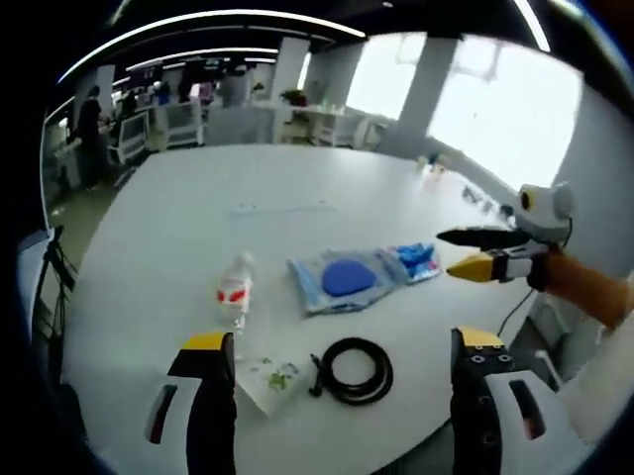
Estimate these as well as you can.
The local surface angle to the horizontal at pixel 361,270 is 2 degrees.
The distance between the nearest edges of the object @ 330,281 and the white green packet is 7.3 cm.
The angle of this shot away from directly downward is 51 degrees.
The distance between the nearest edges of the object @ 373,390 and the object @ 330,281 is 5.0 cm.
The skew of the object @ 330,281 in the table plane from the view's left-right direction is 17 degrees.
